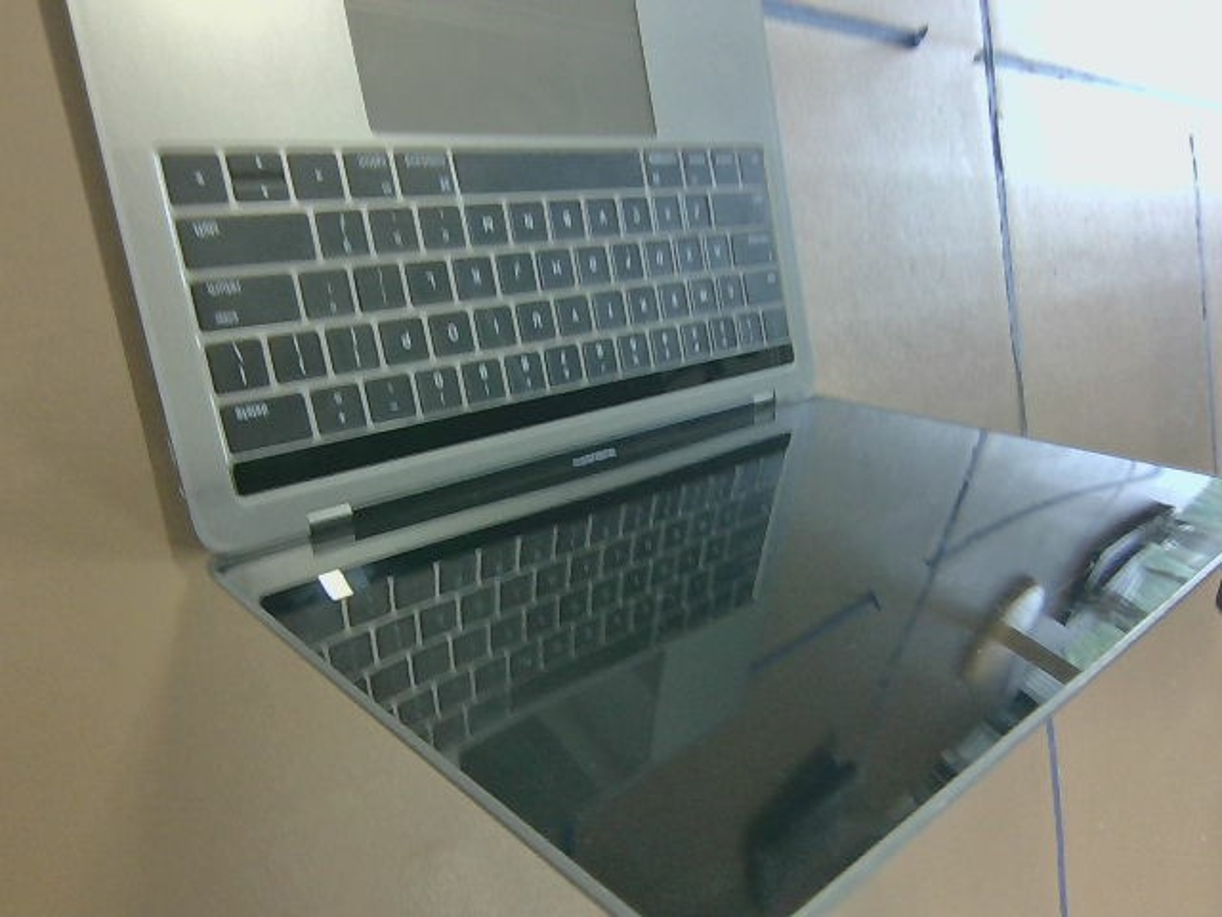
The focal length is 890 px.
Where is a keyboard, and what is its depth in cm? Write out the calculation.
Pixel: (396, 300)
Edges: (459, 150), (519, 428)
Apparent size = sqrt((519 - 459)**2 + (428 - 150)**2) = 284 px
Actual size ~ 10.7 cm
Distance = focal length * actual size / apparent size = 890 * 10.7 / 284 = 33.5 cm
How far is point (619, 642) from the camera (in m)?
0.205
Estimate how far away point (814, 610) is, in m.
0.219
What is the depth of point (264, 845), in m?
0.287
